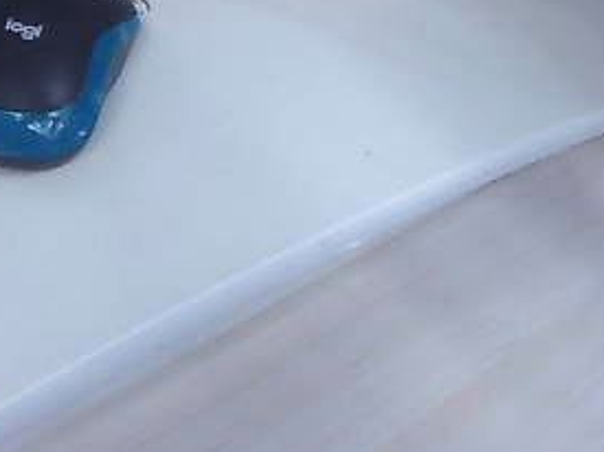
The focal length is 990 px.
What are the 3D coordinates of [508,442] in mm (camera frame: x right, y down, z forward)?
(78, 82, 375)

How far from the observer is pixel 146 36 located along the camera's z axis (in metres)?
0.396

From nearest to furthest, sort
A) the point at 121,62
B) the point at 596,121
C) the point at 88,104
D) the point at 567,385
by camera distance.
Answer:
the point at 88,104
the point at 121,62
the point at 567,385
the point at 596,121

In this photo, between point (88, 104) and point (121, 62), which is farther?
point (121, 62)

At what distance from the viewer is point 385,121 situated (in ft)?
1.287

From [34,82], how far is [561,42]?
0.796ft

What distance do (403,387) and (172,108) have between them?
0.137 m

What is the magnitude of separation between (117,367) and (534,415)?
0.169 metres

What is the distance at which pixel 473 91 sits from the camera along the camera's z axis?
1.363 feet

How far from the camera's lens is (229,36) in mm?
407

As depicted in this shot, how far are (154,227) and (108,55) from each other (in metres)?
0.063

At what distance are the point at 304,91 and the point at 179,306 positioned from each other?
11.7 cm

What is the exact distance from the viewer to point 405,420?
0.372 m

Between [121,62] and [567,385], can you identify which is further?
[567,385]

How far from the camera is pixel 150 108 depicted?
0.371 meters

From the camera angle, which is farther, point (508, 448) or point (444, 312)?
point (444, 312)

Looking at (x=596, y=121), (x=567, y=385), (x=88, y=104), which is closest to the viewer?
(x=88, y=104)

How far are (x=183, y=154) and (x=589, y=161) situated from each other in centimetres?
22.5

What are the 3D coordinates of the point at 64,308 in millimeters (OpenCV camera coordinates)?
(-73, 25, 308)

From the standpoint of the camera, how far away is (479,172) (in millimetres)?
389

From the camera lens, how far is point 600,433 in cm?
38.5

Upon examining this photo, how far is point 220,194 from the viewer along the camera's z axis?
1.151 feet

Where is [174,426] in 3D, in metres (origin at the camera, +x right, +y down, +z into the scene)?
(-0.045, 0.071, 0.353)
